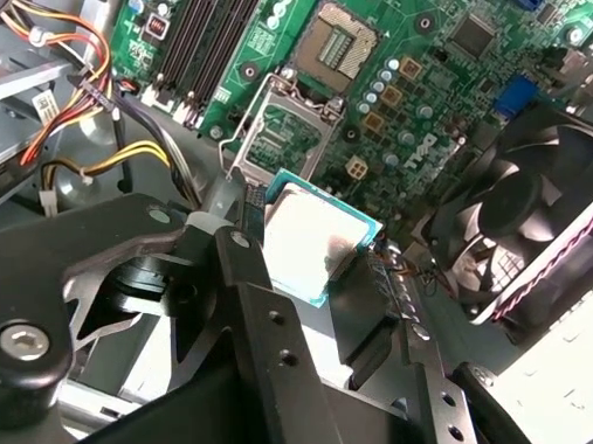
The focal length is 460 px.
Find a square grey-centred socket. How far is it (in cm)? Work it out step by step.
Position in the image: (336, 46)
Edges: (308, 29), (363, 66)
Span in the image = √((363 - 308)² + (66 - 29)²) = 66 px
True span ≈ 3.9 cm
Distance from the camera = focal length × true span / span in the image = 460 × 3.9 / 66 = 27.2 cm
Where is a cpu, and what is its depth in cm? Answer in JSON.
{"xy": [311, 245], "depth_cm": 15.0}
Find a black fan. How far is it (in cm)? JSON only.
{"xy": [529, 219], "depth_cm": 20.5}
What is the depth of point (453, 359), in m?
0.246
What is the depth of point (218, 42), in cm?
26.8
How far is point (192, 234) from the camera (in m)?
0.117
